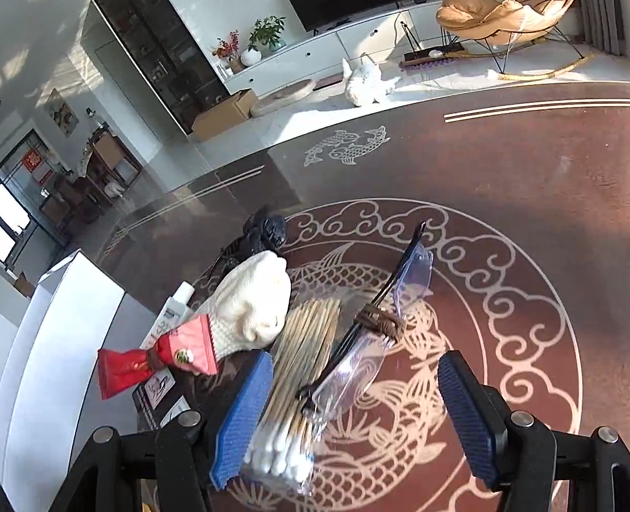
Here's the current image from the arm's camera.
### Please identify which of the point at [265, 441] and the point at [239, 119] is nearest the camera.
The point at [265, 441]

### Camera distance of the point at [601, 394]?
10.2 cm

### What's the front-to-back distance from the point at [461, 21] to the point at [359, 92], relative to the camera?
43.7 cm

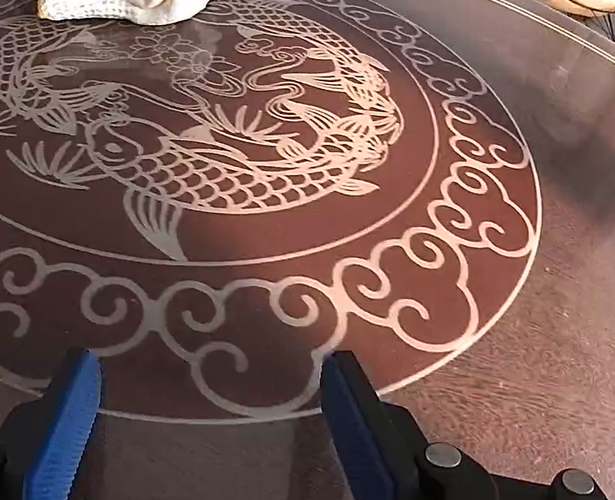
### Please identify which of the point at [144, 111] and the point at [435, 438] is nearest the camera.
The point at [435, 438]

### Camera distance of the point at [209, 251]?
14.9 cm

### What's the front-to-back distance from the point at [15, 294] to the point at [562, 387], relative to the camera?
2.3 cm

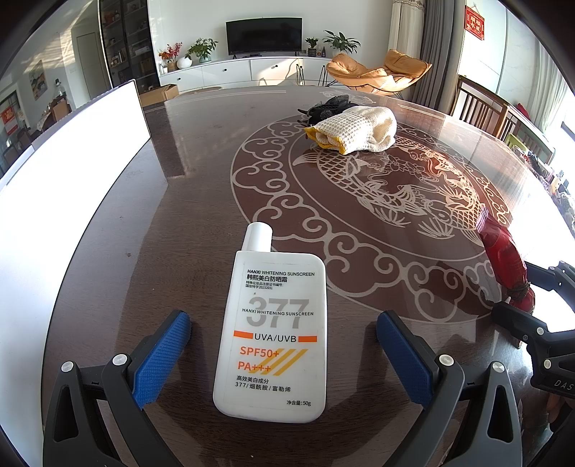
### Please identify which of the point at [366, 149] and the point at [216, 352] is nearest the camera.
The point at [216, 352]

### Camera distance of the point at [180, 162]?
21.8 cm

